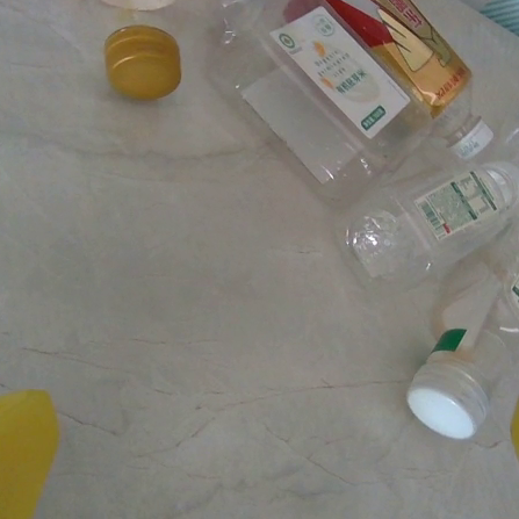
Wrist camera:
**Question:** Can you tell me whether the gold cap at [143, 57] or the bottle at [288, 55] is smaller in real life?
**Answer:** the gold cap

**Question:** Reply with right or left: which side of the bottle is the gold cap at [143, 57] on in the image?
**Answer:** left

